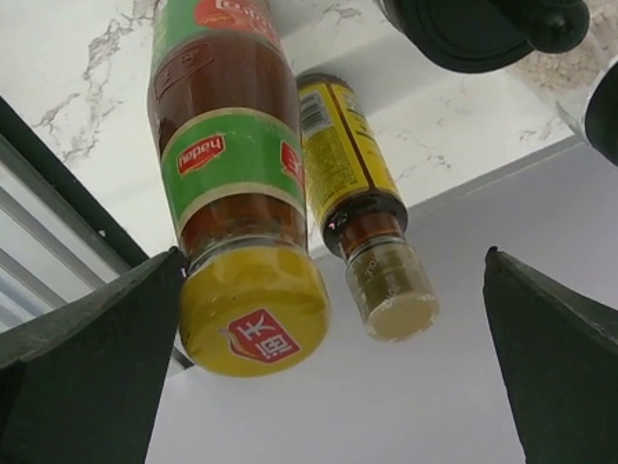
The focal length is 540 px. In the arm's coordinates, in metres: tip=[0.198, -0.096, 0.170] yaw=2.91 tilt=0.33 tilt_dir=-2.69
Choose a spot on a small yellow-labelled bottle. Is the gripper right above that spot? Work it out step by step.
Small yellow-labelled bottle: pixel (360, 213)
Going straight down, the gripper lands at: (251, 48)
Error right in the picture: about 0.026 m
Error up in the picture: about -0.028 m
Picture right, in the arm's axes = (cos(yaw), sin(yaw)) = (cos(2.91), sin(2.91)) = (-0.973, 0.230)
Picture up, in the arm's axes = (-sin(yaw), cos(yaw)) = (-0.230, -0.973)
Move = error right * picture right + error up * picture up = 0.026 * (-0.973, 0.230) + (-0.028) * (-0.230, -0.973) = (-0.019, 0.033) m
Target = tip + move = (0.198, -0.096) + (-0.019, 0.033) = (0.179, -0.063) m
Distance to move = sqrt((-0.019)^2 + 0.033^2) = 0.038 m
Lined up (within 0.02 m)? 0.038 >= 0.02, so no
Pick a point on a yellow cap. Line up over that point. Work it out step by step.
Yellow cap: pixel (255, 303)
Going straight down, the gripper lands at: (251, 48)
Error right in the picture: about -0.022 m
Error up in the picture: about 0.024 m, ignoring height (the point only appears below the landing spot because of the viewpoint)
Picture right, in the arm's axes = (cos(yaw), sin(yaw)) = (cos(2.91), sin(2.91)) = (-0.973, 0.230)
Picture up, in the arm's axes = (-sin(yaw), cos(yaw)) = (-0.230, -0.973)
Move = error right * picture right + error up * picture up = -0.022 * (-0.973, 0.230) + 0.024 * (-0.230, -0.973) = (0.016, -0.028) m
Target = tip + move = (0.198, -0.096) + (0.016, -0.028) = (0.214, -0.124) m
Distance to move = sqrt(0.016^2 + (-0.028)^2) = 0.032 m
Lined up already (within 0.02 m)? 0.032 >= 0.02, so no
